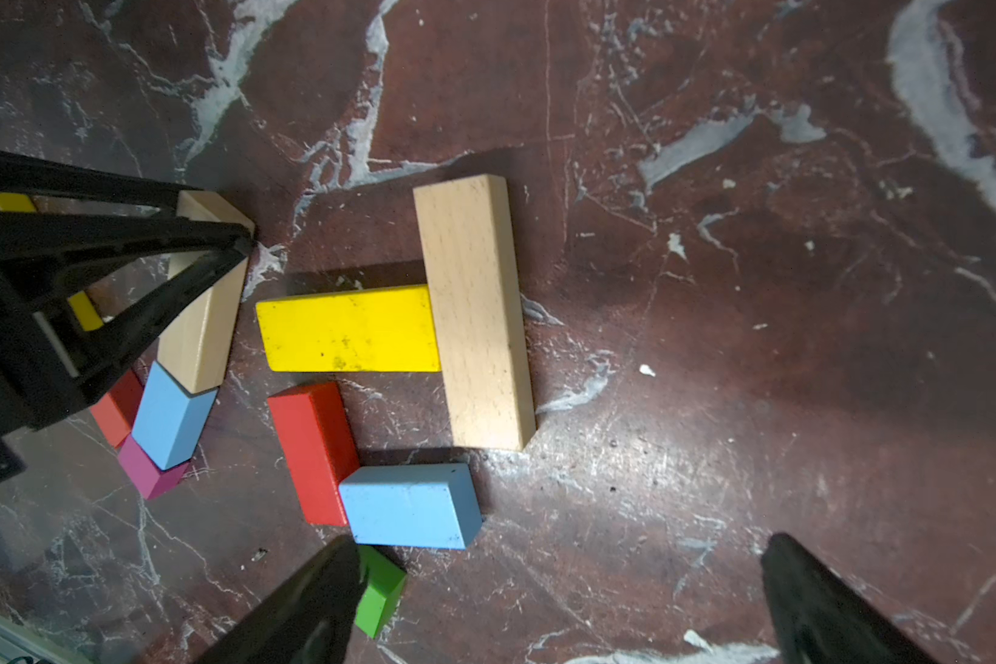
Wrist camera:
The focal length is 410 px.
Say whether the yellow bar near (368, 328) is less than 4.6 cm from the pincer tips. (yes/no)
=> no
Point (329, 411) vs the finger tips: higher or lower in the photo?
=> higher
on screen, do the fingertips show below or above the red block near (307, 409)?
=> below
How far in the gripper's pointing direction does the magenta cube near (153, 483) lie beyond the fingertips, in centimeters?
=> about 10.8 cm
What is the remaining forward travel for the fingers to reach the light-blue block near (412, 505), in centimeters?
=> about 5.7 cm
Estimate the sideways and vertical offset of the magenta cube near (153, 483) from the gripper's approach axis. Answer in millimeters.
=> left 237 mm, then down 97 mm
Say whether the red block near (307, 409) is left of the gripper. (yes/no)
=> yes
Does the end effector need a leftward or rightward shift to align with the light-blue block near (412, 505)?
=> left
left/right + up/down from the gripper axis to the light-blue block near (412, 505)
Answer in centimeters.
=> left 6.2 cm, then down 5.3 cm
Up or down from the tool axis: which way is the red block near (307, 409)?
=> down
